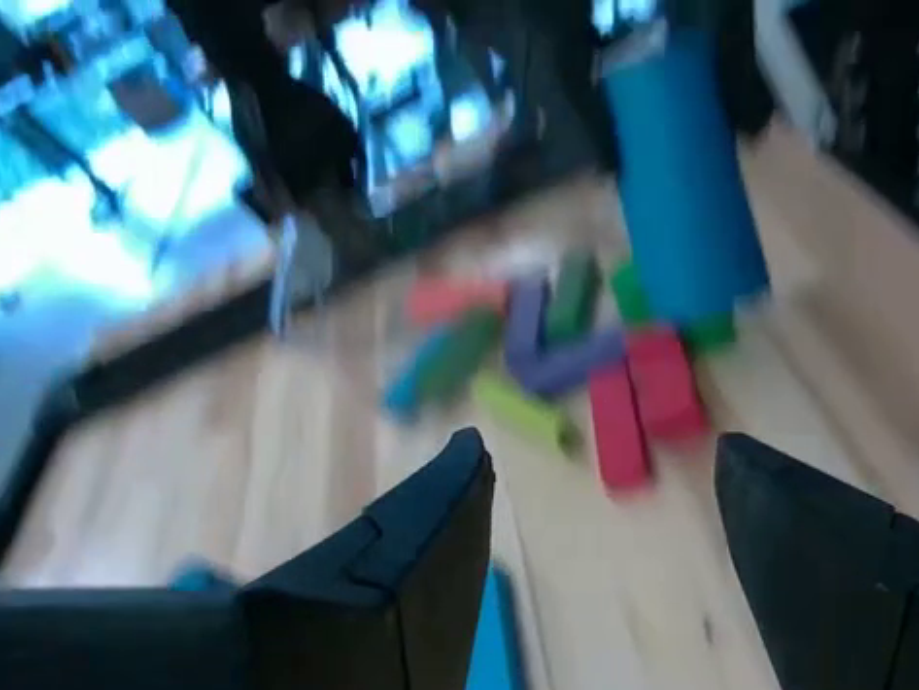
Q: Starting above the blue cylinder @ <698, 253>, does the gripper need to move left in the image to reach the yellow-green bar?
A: yes
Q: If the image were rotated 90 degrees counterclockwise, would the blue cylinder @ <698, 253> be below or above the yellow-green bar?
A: above
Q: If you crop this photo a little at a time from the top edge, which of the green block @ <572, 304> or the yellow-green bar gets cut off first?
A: the green block
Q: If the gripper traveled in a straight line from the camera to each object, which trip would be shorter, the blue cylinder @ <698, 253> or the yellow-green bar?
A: the blue cylinder
